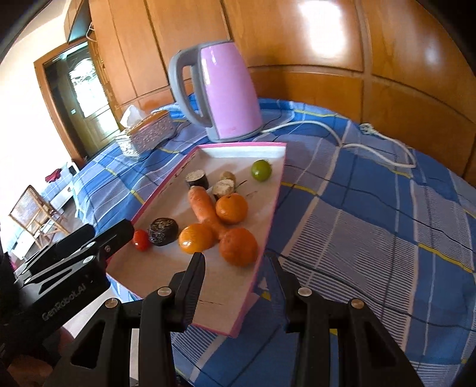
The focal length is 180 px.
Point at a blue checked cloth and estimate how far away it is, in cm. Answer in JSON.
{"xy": [384, 235], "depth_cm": 17.6}
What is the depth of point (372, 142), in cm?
30.6
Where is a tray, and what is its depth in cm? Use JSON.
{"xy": [225, 299], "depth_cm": 16.5}
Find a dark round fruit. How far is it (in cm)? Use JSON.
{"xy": [164, 229], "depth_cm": 22.0}
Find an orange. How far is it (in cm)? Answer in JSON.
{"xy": [230, 207], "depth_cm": 21.8}
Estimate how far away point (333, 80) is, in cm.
33.2
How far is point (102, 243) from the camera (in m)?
0.103
